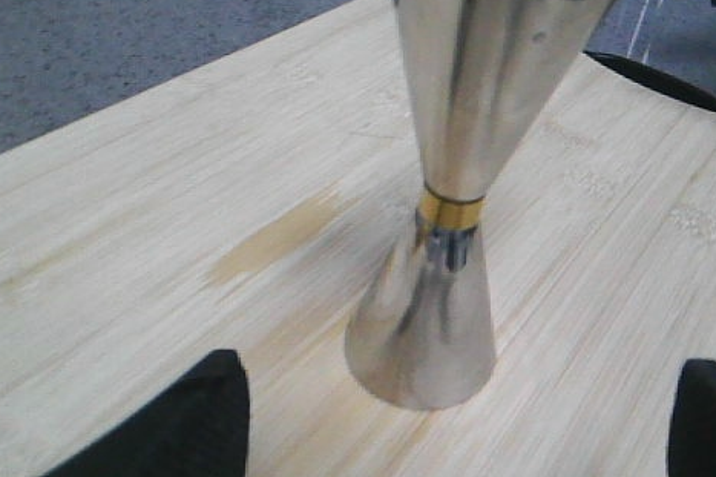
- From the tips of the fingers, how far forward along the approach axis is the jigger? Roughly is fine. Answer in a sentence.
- Looking down the gripper's axis, the fingertips are behind the jigger by 5 cm.
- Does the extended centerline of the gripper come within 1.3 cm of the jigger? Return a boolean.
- False
